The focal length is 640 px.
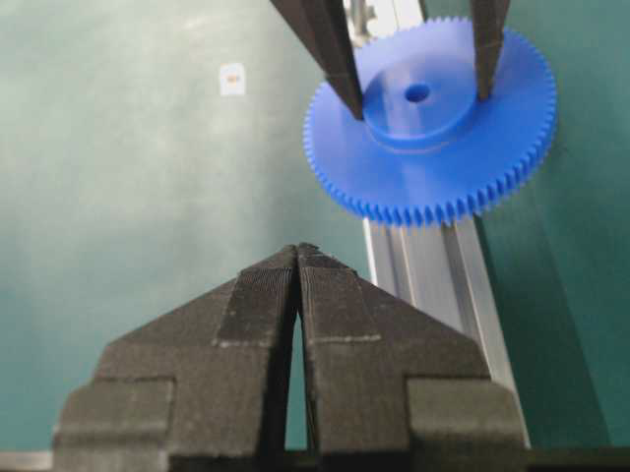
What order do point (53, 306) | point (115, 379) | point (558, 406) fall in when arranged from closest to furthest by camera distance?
point (115, 379) → point (558, 406) → point (53, 306)

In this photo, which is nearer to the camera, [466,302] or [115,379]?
[115,379]

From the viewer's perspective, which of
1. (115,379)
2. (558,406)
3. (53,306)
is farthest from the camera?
(53,306)

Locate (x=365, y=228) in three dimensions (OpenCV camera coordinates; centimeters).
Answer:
(3.1, -1.0, 36.8)

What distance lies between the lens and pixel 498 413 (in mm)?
75

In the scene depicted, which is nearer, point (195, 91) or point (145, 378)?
point (145, 378)

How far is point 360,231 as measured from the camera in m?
0.38

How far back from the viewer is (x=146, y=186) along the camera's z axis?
0.42 m

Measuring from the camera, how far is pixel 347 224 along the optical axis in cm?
38.4

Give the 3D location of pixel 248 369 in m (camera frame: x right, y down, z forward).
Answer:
(-0.008, 0.016, 0.081)

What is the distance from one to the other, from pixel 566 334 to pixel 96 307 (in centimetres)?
26.4

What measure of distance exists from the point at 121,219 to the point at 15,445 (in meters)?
0.15

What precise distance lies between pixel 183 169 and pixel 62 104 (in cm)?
12.3

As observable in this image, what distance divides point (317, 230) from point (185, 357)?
304 millimetres

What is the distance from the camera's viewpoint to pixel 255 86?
0.46 meters

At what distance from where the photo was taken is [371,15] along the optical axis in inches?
17.06

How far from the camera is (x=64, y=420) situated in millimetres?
73

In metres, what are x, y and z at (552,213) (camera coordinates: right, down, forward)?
(0.139, -0.018, 0.368)

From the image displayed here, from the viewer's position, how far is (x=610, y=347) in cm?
32.4

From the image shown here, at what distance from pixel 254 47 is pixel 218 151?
98mm

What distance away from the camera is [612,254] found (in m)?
0.35

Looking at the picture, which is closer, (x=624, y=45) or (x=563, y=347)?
(x=563, y=347)

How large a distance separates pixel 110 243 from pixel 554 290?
26.5cm
